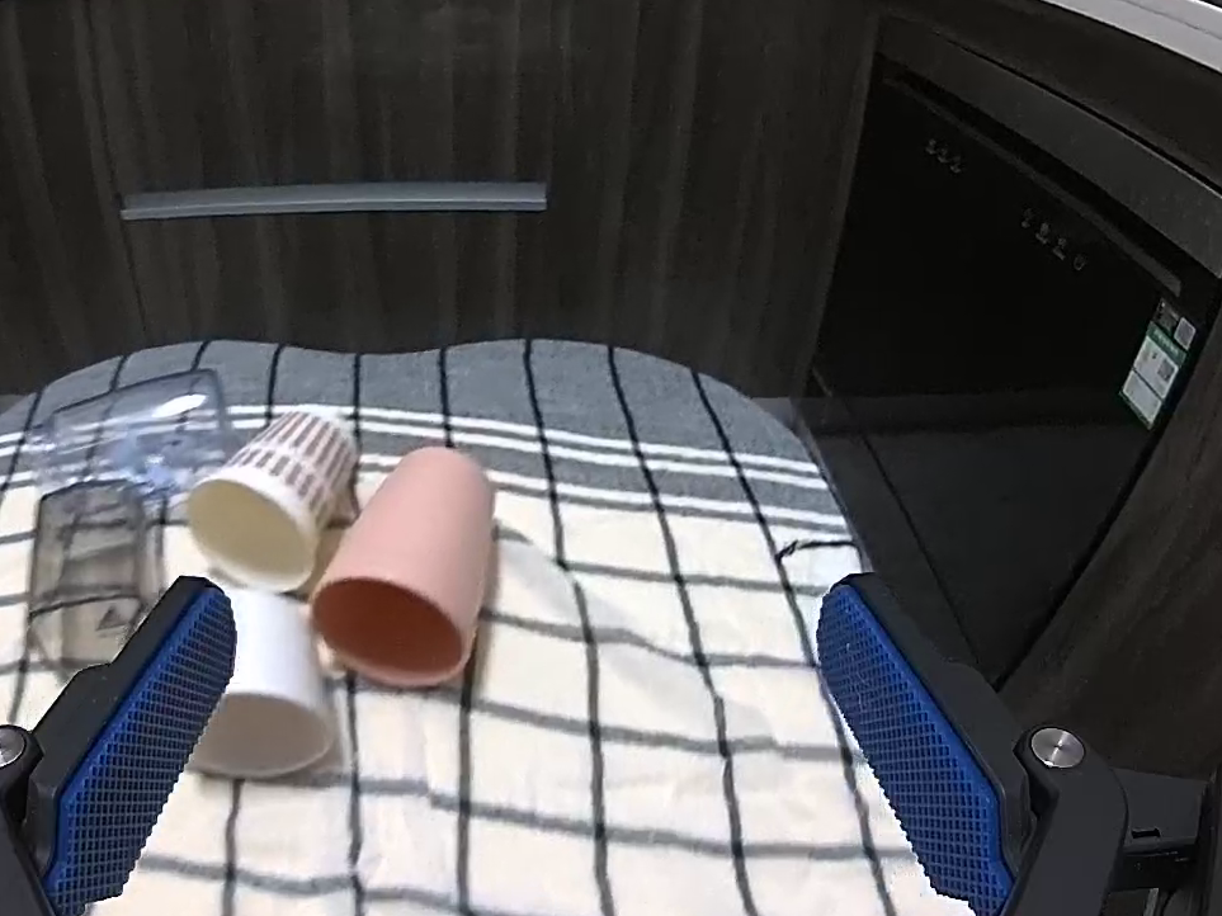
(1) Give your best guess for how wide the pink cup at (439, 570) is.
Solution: Approximately 2.7 inches.
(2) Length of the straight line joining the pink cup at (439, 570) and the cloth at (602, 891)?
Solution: Approximately 6.1 inches.
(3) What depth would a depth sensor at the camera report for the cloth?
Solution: Approximately 10.4 inches.
